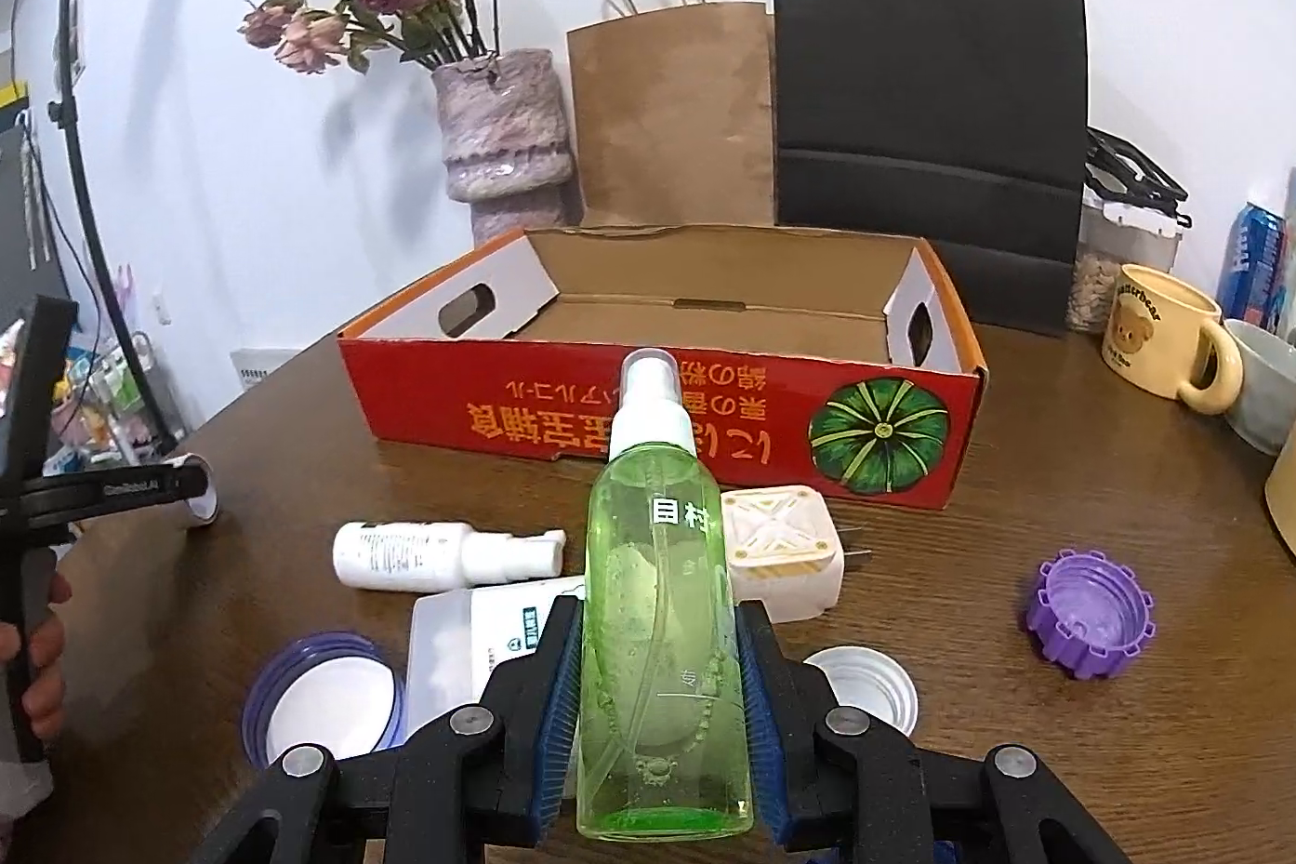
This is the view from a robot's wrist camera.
> Is the green spray bottle at (x=665, y=761) more than 0.015 m in width?
yes
> Determine the distance from the purple cap at (x=1088, y=614) to the green spray bottle at (x=665, y=761). I need it in m. Digits only.
0.172
> Quick one: depth of the white bottle at (x=370, y=555)? I need it in m. Digits only.
0.205
> The green spray bottle at (x=665, y=761) is how far from the camera? I need it in m. Digits only.
0.083
